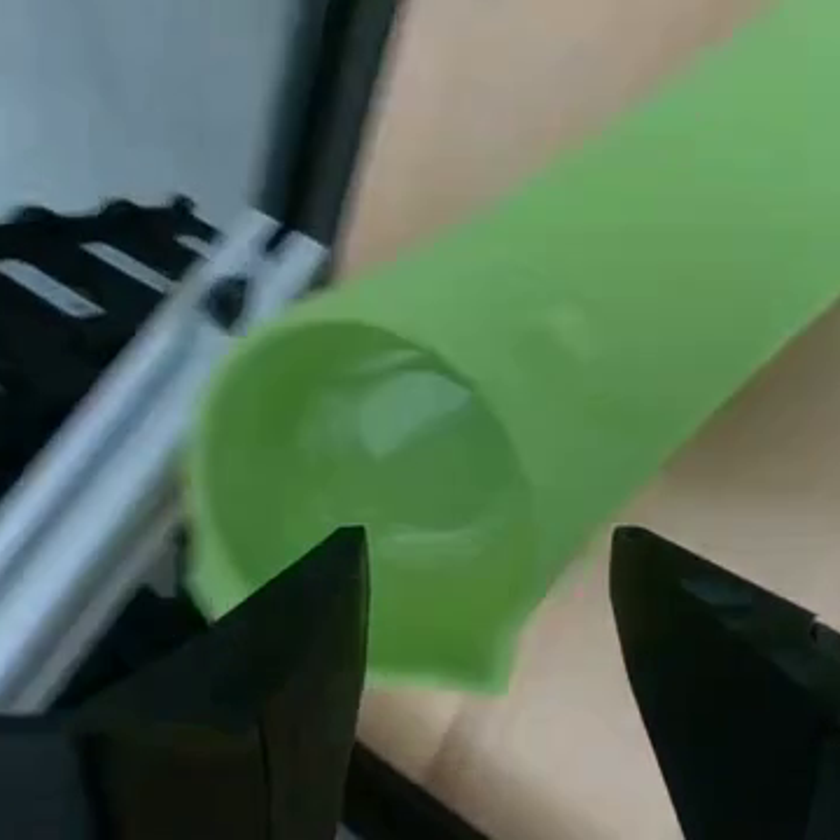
In this image, is the bright green measuring cup less than 0.01 m from the tips of the fingers? Return a boolean.
Answer: false
